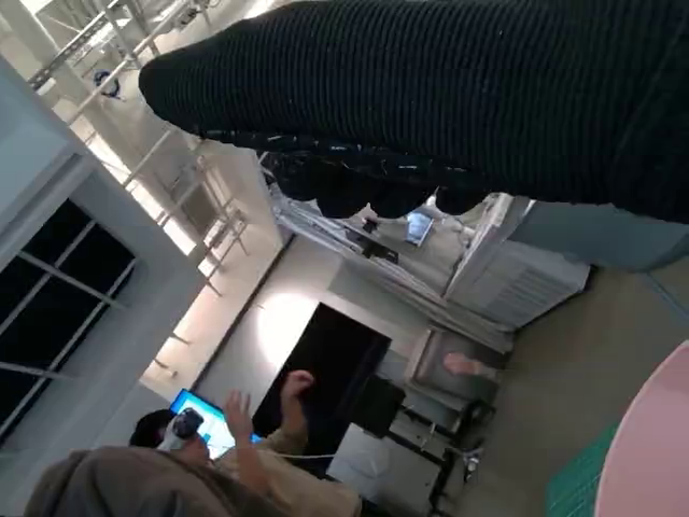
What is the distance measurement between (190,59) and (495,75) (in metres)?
0.05

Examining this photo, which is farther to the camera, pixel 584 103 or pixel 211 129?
pixel 211 129

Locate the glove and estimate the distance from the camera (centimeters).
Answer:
[451,97], 6.2 centimeters

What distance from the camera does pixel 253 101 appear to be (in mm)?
74

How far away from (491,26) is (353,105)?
0.072 ft

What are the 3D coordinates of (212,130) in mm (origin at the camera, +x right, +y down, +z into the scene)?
(-25, -24, 81)

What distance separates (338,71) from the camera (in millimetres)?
66

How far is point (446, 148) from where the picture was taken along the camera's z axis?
0.07 meters

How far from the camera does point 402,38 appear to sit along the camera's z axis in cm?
6.3

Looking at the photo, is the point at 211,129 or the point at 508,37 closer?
the point at 508,37

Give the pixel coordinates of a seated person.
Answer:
(254, 472)

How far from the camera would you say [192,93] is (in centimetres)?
7.9

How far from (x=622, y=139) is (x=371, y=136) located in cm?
3.4

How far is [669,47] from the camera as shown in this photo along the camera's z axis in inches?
1.95

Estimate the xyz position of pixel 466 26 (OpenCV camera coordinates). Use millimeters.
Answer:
(17, -32, 60)

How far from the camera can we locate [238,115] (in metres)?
0.08

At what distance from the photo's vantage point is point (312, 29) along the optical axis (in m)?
0.07
